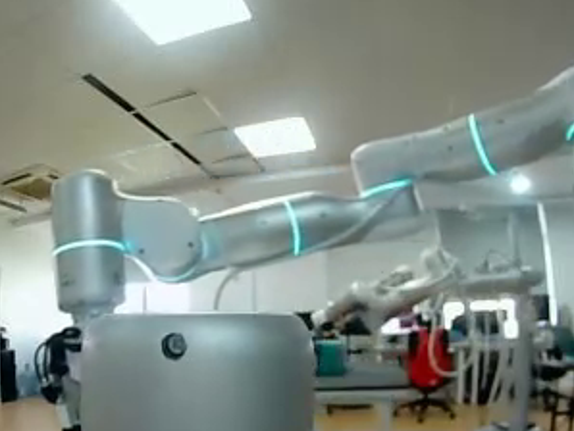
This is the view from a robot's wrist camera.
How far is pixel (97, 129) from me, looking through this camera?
about 3.11m
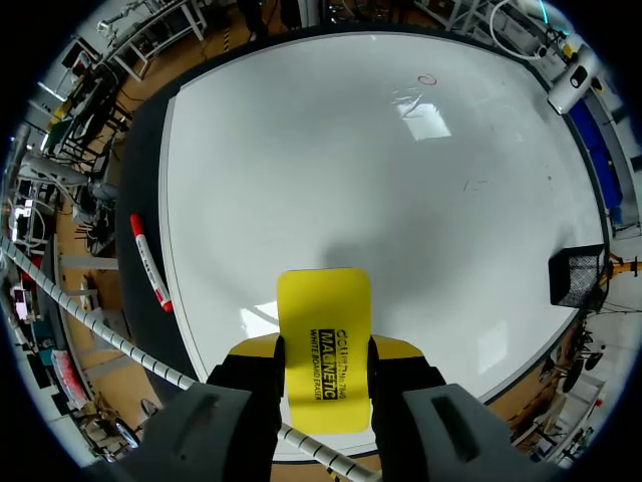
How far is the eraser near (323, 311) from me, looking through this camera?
about 0.11m
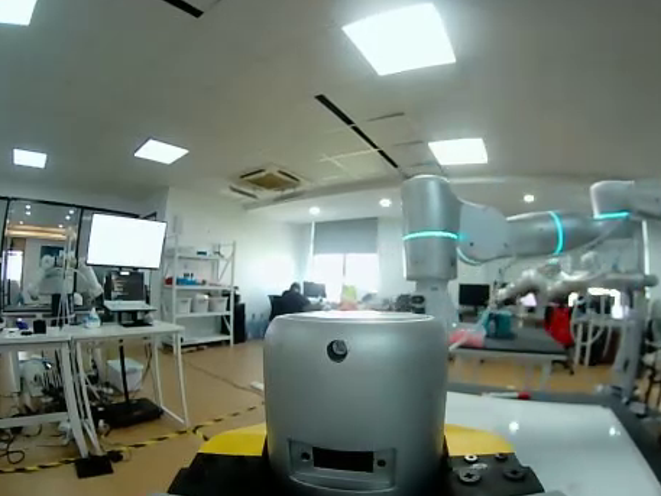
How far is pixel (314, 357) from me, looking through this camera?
about 0.07m
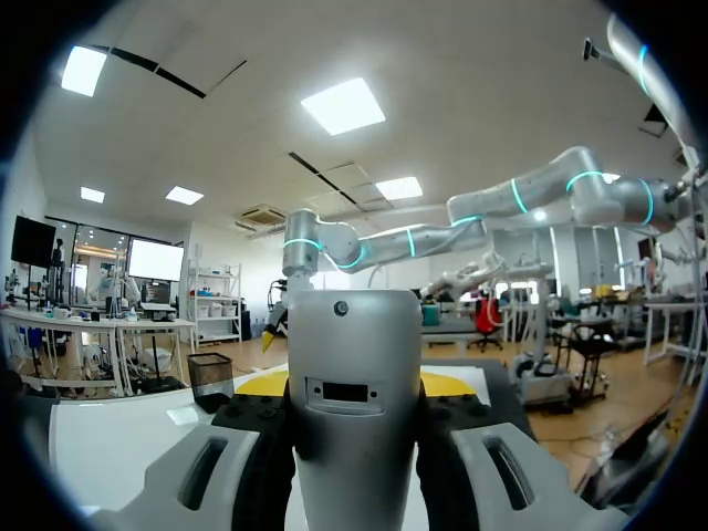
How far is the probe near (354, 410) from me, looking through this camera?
about 0.07m
